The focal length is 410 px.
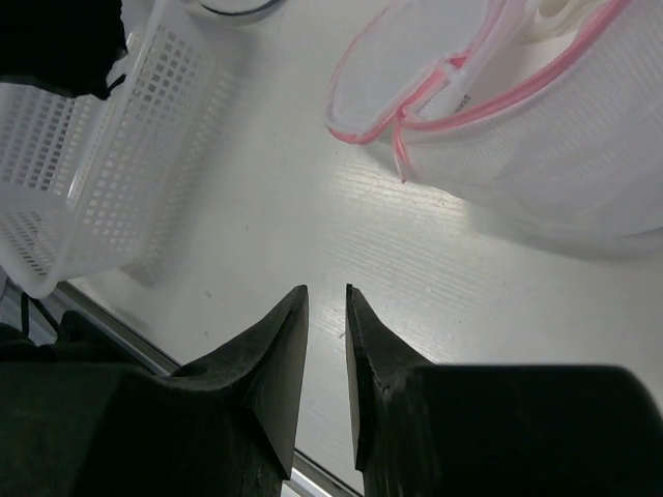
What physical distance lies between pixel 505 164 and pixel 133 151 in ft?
1.198

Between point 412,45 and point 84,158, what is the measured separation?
0.480 meters

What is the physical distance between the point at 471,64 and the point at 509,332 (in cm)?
17.6

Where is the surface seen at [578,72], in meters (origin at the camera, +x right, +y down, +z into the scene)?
(0.084, -0.061, 0.142)

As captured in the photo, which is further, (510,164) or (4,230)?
(4,230)

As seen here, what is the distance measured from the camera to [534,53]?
0.283 meters

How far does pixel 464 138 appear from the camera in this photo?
0.601 ft

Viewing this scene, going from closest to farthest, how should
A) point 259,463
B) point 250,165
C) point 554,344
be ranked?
point 259,463 → point 554,344 → point 250,165

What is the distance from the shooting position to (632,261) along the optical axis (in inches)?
9.87

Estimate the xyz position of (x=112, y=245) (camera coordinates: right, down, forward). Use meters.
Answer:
(-0.251, -0.001, 0.445)

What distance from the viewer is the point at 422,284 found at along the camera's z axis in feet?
1.035

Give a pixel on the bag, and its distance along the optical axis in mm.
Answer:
[539, 135], 164 mm

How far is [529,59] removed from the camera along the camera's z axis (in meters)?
0.285

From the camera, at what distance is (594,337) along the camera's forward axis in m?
0.256

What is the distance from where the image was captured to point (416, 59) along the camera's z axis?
338 millimetres

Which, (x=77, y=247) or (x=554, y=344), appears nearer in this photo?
(x=554, y=344)

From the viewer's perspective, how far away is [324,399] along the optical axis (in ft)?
1.134

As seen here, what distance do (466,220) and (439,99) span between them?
102mm
